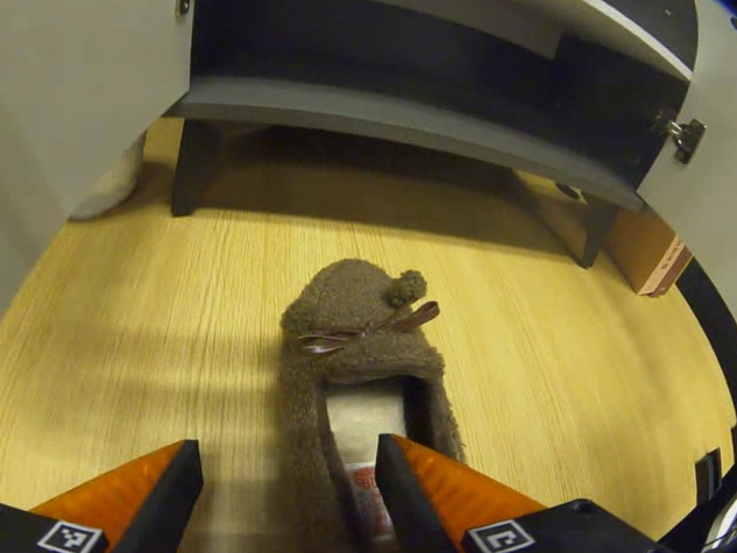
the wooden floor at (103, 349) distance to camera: 174 millimeters
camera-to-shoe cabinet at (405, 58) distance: 379 millimeters
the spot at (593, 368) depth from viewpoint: 290 millimeters
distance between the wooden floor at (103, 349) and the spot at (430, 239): 279 millimeters
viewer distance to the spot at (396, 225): 334 millimeters
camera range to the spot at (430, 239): 334 millimeters
